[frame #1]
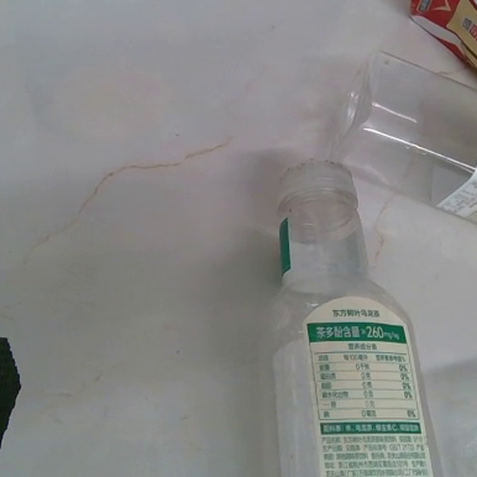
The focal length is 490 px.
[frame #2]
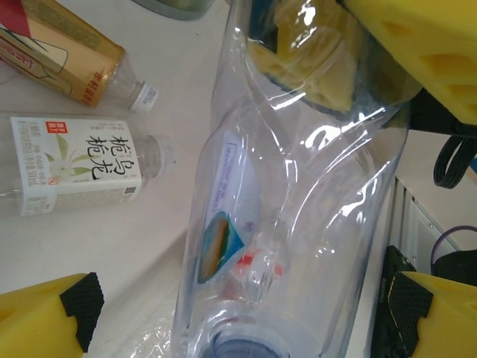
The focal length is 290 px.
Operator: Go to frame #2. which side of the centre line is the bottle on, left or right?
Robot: Left.
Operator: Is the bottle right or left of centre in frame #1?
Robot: Right.
